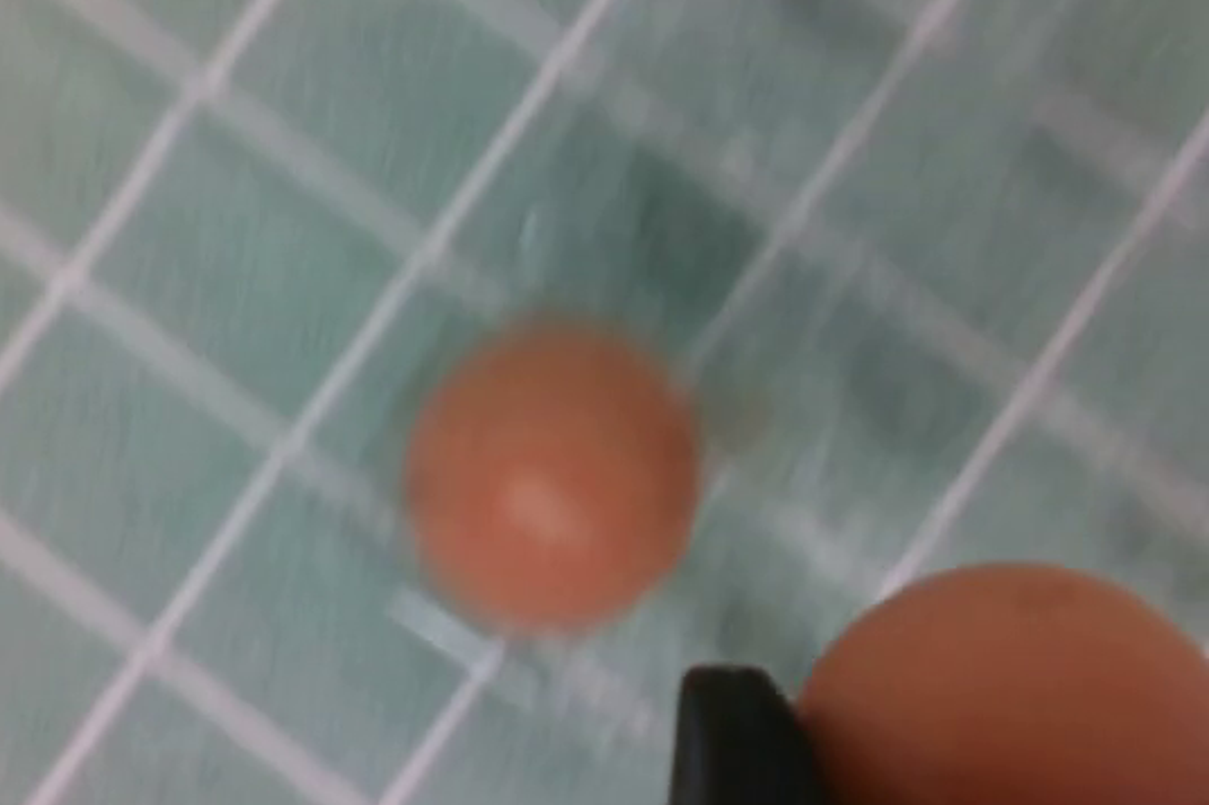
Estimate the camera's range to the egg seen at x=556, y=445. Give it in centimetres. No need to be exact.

about 18 centimetres

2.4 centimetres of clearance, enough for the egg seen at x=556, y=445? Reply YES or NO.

NO

